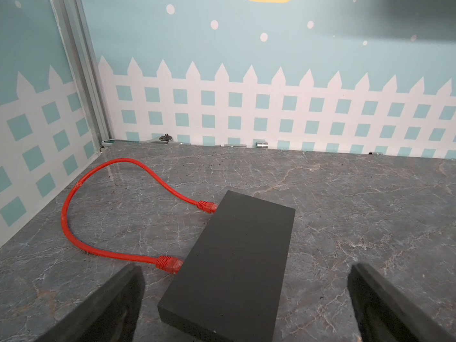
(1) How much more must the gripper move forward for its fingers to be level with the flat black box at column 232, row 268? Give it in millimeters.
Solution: 82
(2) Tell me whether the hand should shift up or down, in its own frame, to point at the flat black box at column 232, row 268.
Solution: down
